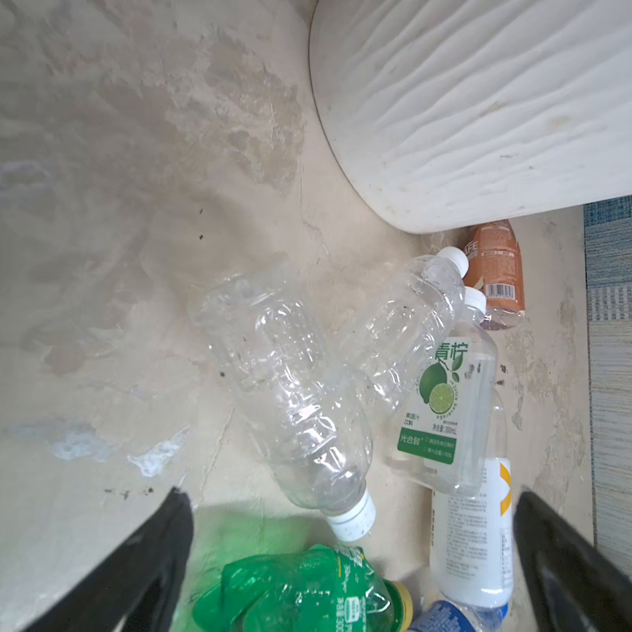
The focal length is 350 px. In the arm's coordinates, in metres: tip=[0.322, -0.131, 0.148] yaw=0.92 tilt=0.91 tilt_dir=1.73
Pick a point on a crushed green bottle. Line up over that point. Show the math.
Crushed green bottle: pixel (318, 589)
Where the gripper would land: (183, 434)
Offset right in the picture ~ 0.068 m
Offset up in the picture ~ -0.085 m
Picture right, in the arm's axes = (cos(yaw), sin(yaw)) = (cos(0.92), sin(0.92)) = (0.606, 0.796)
Picture up, in the arm's axes = (-sin(yaw), cos(yaw)) = (-0.796, 0.606)
Move = offset right * picture right + offset up * picture up = 0.068 * (0.606, 0.796) + (-0.085) * (-0.796, 0.606) = (0.109, 0.003) m
Goal = tip + move = (0.322, -0.131) + (0.109, 0.003) = (0.431, -0.128) m
Length of the move = sqrt(0.109**2 + 0.003**2) = 0.109 m
Lined up to begin with (within 0.02 m)? 0.109 >= 0.02, so no
